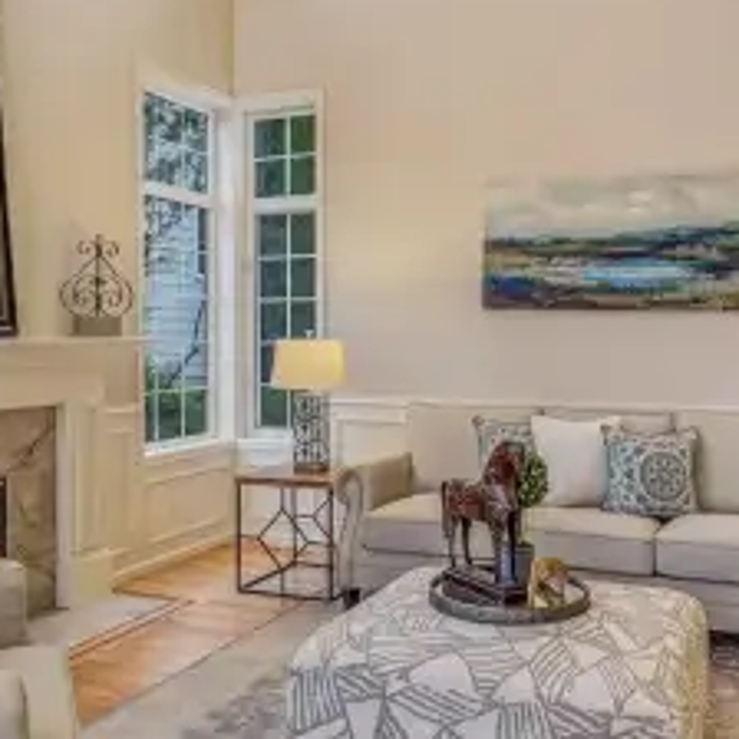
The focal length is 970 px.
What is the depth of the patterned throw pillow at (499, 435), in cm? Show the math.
Edges: (475, 439), (533, 439)
True size ≈ 27.1 cm
Size in pixels = 533 - 475 = 58 px
Depth = focal length * true size / size in pixels = 970 * 27.1 / 58 = 453.2 cm
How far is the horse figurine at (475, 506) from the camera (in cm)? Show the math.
Edges: (506, 441), (501, 565)
True size ≈ 33.7 cm
Size in pixels = sqrt((506 - 501)^2 + (565 - 441)^2) = 124 px
Depth = focal length * true size / size in pixels = 970 * 33.7 / 124 = 263.6 cm
